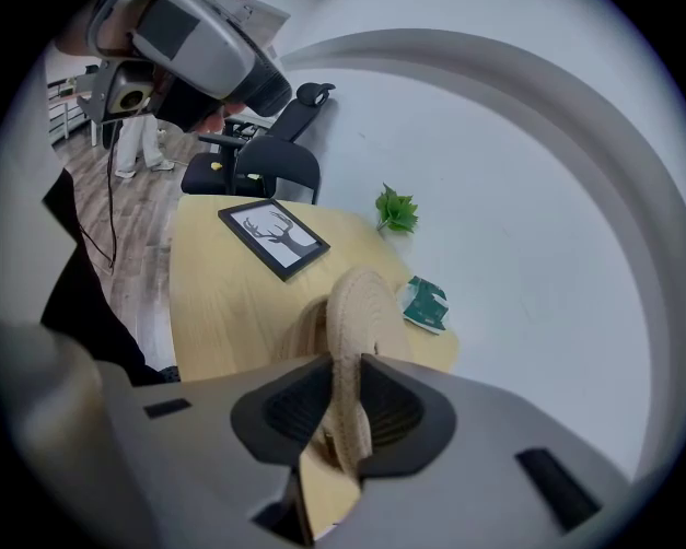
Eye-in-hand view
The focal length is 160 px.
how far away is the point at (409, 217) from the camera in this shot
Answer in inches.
Approximately 20.9 inches

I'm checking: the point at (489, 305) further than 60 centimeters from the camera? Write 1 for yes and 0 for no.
0

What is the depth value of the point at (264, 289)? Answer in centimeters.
Approximately 25.5 centimeters

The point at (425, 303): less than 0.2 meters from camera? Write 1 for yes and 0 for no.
0

